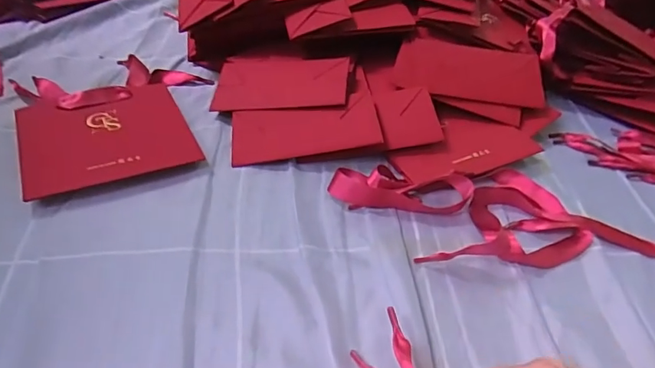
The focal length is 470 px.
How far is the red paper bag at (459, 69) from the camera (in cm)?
50.0
